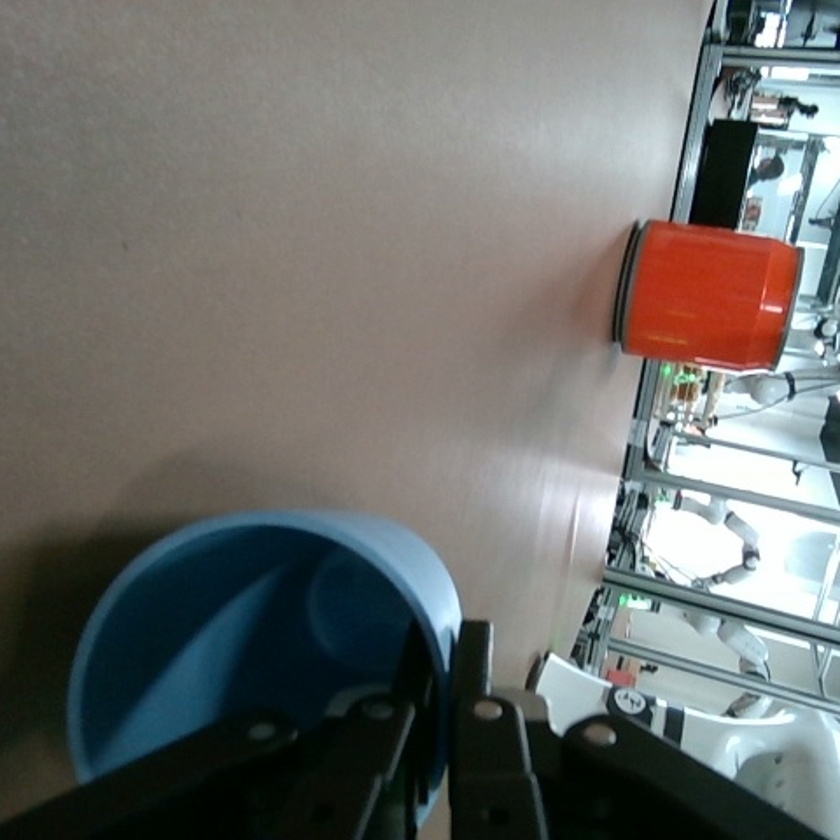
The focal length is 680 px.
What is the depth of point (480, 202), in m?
0.339
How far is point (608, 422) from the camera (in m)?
1.006
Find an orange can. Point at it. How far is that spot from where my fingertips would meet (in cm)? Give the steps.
Where the fingertips would meet: pixel (449, 683), depth ≈ 16.4 cm
Orange can: pixel (706, 293), depth ≈ 80.4 cm
Forward = object depth − fingertip depth = 80.4 − 16.4 = 64.0 cm
Right of the fingertips ≈ 26.4 cm
Down from the fingertips ≈ -22.2 cm
Total distance = √(forward² + right² + down²) = √(64.0² + 26.4² + (-22.2)²) = 72.7 cm
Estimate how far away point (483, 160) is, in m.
0.330
